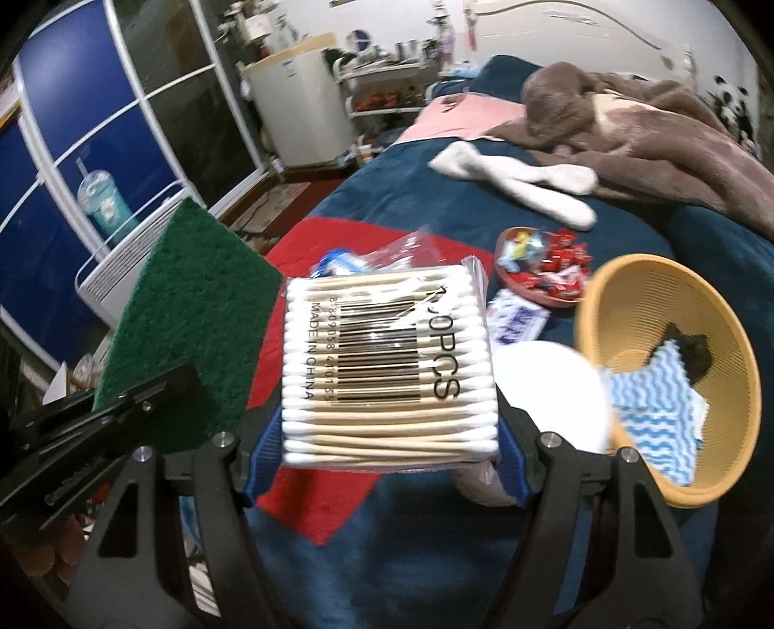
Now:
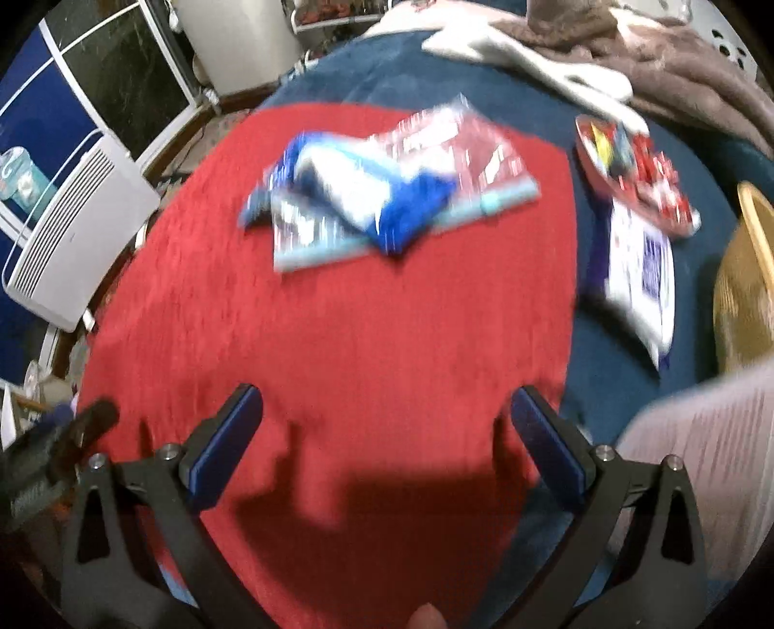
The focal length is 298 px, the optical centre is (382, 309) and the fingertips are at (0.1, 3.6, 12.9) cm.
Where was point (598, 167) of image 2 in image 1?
[504, 266]
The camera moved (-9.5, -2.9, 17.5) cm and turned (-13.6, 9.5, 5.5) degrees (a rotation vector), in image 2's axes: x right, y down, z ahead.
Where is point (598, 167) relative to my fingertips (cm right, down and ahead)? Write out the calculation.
In image 1: (504, 266)
Lens distortion: too large to triangulate
Estimated depth ≈ 19.1 cm
Right of the camera ≈ 19.2 cm
Down from the camera ≈ -12.6 cm
Offset = (right, down, depth) - fingertips = (19.2, -12.6, 19.1) - (0.1, 3.6, 12.9) = (19.1, -16.2, 6.2) cm
Between the fingers? no
